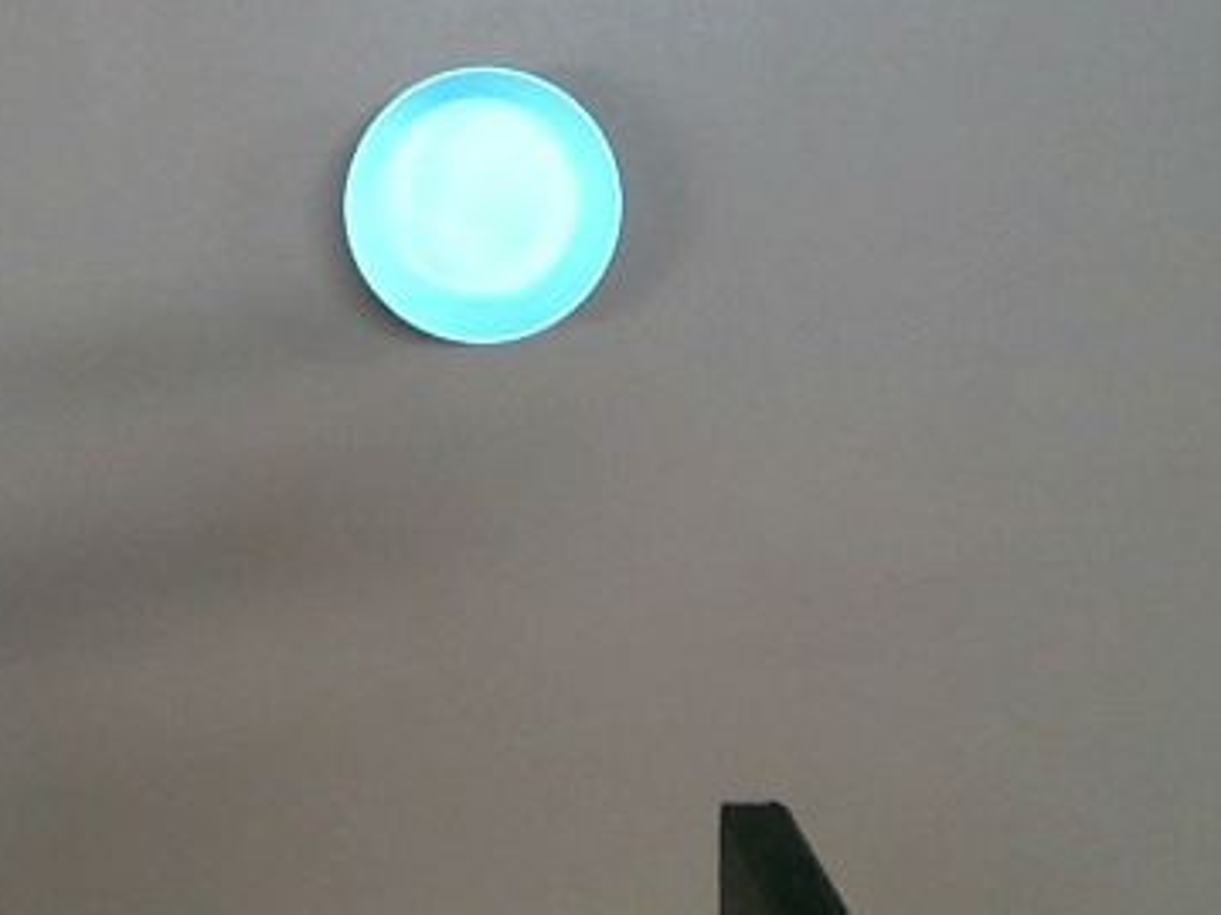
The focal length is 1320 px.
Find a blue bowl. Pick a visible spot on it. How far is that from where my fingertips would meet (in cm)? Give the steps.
Where the fingertips would meet: at (333, 828), depth: about 16.4 cm
Blue bowl: at (484, 192), depth: about 60.7 cm
Ahead = object depth - fingertip depth = 60.7 - 16.4 = 44.3 cm
Right of the fingertips: about 4.0 cm
Down from the fingertips: about -13.2 cm
Distance = sqrt(ahead^2 + right^2 + down^2) = sqrt(44.3^2 + 4.0^2 + (-13.2)^2) = 46.4 cm
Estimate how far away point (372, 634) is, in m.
0.653
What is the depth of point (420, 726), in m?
0.661
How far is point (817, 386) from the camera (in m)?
0.627
